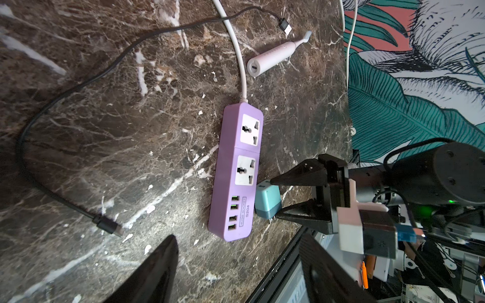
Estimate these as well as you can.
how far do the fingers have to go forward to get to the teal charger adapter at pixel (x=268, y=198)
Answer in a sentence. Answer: The approach-axis offset between the TCP and the teal charger adapter at pixel (x=268, y=198) is 11.9 centimeters.
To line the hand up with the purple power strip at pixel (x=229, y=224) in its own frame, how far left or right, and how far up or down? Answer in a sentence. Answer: The alignment correction needed for the purple power strip at pixel (x=229, y=224) in the end effector's frame is 1.0 centimeters left and 7.7 centimeters down.
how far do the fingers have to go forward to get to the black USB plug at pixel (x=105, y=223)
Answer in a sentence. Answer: The approach-axis offset between the TCP and the black USB plug at pixel (x=105, y=223) is 3.7 centimeters.
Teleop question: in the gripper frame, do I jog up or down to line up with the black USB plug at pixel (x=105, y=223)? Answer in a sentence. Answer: For pointing at the black USB plug at pixel (x=105, y=223), the required vertical shift in the gripper frame is down.
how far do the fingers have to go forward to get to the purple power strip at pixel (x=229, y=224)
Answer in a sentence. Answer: The approach-axis offset between the TCP and the purple power strip at pixel (x=229, y=224) is 7.6 centimeters.
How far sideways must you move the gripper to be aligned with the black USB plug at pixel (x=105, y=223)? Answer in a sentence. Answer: The horizontal offset in the image from the tool tip to the black USB plug at pixel (x=105, y=223) is 11.0 centimeters left.
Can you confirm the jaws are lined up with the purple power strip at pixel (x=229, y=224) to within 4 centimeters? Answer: nope
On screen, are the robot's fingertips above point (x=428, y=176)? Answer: Nope.
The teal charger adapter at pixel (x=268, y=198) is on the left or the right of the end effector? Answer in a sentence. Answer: The lateral correction needed for the teal charger adapter at pixel (x=268, y=198) is to the right.
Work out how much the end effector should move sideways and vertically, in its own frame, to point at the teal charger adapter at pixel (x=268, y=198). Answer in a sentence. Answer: Aligning the claw with the teal charger adapter at pixel (x=268, y=198) in the gripper frame takes 4.2 centimeters right and 7.9 centimeters down.
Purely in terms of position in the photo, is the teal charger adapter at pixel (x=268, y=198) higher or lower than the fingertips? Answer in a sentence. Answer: The teal charger adapter at pixel (x=268, y=198) is higher in the photo.
